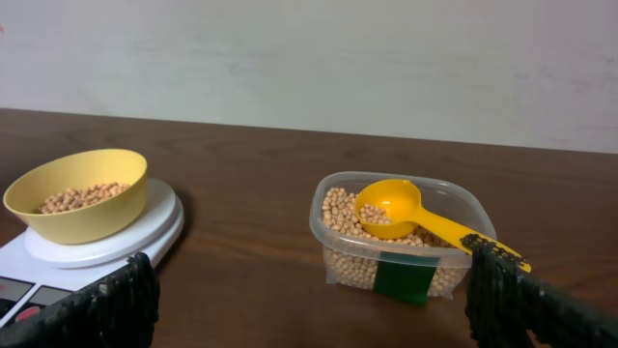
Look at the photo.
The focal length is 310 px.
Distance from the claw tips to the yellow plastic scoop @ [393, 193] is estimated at 25 cm.
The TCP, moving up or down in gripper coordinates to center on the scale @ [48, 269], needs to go 12 cm down.
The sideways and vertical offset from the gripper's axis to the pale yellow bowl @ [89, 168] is 24 cm left and 7 cm down.
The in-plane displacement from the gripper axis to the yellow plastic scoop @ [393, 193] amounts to 9 cm right and 8 cm down.
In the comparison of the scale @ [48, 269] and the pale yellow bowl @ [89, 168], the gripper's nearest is the scale.
